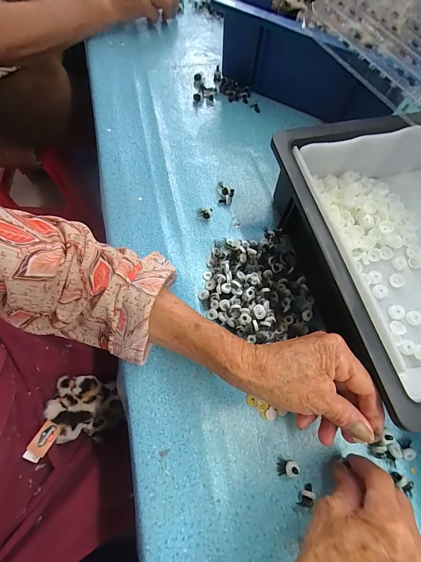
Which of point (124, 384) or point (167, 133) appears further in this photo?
point (167, 133)

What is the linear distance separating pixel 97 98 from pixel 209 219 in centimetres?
25.9

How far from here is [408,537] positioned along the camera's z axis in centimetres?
18.0

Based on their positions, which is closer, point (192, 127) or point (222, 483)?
point (222, 483)

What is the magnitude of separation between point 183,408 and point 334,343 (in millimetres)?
158

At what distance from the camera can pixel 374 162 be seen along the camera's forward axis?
1.227ft

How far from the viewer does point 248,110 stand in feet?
1.514

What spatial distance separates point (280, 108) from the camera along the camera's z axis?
45.5 cm

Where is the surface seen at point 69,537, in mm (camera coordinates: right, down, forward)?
(-173, 314, 347)

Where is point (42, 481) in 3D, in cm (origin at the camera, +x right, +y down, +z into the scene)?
(-20.5, 24.5, 34.7)

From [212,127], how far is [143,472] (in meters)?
0.457

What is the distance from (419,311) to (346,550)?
0.257m

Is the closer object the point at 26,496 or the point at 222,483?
the point at 222,483

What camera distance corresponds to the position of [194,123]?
43.9 centimetres

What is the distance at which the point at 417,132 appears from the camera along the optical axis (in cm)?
33.6

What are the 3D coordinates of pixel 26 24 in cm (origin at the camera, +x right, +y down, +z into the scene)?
(-27.4, -38.2, 42.1)

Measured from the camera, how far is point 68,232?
10.51 inches

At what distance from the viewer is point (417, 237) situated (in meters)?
0.369

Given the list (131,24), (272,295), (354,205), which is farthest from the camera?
(131,24)

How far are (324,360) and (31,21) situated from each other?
0.614m

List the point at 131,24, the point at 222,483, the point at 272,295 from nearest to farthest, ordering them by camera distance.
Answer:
the point at 222,483
the point at 272,295
the point at 131,24

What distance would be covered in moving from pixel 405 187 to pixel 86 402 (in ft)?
1.753

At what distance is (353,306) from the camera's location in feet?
0.803
